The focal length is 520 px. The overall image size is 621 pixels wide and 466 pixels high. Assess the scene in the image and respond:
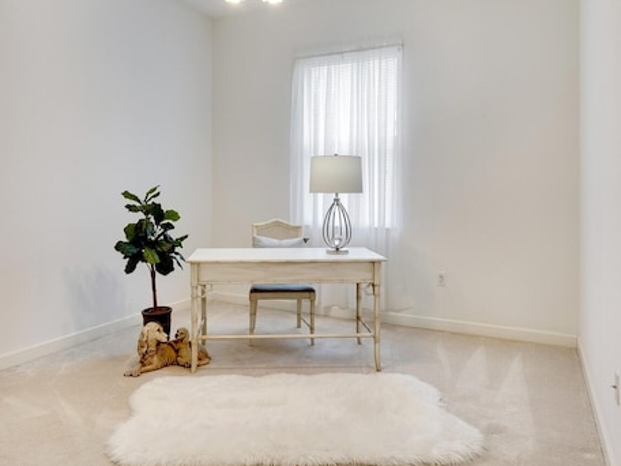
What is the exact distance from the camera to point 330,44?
186 inches

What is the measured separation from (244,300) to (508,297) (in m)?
2.46

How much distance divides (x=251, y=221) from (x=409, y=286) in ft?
5.53

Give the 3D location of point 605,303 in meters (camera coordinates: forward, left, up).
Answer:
(2.48, -1.31, -0.31)

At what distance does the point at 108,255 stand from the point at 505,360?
305cm

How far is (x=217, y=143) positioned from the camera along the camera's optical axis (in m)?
5.33

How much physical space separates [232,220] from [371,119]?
5.80ft

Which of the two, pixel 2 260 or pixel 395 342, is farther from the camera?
pixel 395 342

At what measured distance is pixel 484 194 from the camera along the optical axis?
4275 mm

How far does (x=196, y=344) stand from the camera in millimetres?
3292

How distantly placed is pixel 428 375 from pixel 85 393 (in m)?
2.06

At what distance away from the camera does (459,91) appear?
4.30 meters

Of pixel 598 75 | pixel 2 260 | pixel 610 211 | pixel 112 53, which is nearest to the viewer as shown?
pixel 610 211

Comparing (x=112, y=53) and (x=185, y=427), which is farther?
(x=112, y=53)

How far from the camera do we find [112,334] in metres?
4.09

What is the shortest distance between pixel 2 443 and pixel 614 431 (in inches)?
102

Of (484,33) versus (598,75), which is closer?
(598,75)

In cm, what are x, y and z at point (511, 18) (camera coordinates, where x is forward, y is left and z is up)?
(409, -155, 167)

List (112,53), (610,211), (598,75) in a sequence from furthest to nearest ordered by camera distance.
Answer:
(112,53) > (598,75) > (610,211)

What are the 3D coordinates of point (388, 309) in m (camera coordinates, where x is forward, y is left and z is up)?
(4.66, -0.67, -0.67)

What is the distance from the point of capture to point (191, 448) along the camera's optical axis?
228cm

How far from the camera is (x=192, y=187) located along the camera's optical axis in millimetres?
5102

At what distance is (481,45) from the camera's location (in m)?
4.20
